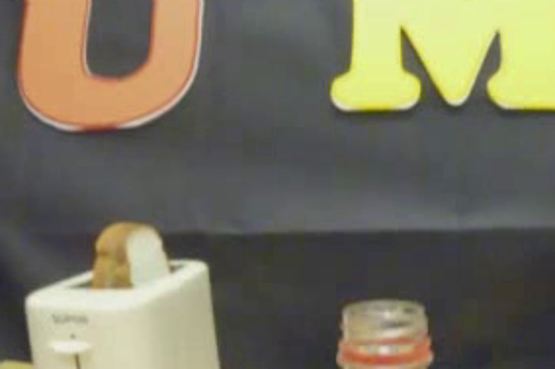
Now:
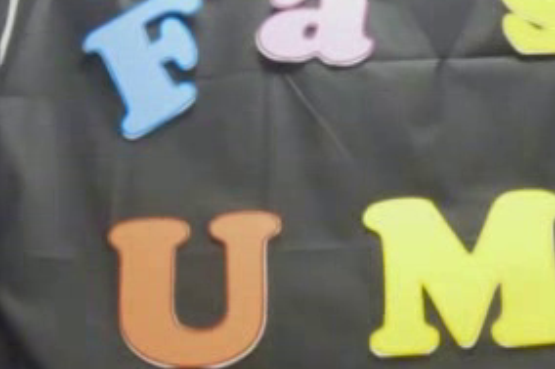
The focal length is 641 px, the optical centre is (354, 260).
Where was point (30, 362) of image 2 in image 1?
out of view
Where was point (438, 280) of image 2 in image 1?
[421, 22]
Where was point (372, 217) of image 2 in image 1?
out of view
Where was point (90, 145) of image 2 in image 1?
out of view
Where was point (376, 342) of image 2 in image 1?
[339, 91]
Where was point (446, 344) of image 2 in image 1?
[429, 99]
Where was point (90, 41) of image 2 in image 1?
out of view
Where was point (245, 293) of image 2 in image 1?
[174, 32]
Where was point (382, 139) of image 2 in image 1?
out of view
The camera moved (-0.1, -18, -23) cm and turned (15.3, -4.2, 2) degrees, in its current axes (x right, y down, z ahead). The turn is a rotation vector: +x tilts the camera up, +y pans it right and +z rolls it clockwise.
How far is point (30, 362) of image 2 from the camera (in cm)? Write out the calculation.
In image 1: out of view, so can't triangulate
Depth ≈ 107.7 cm
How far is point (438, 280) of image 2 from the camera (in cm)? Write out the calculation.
In image 1: (421, 22)
Lens distortion: too large to triangulate
Depth ≈ 108.6 cm
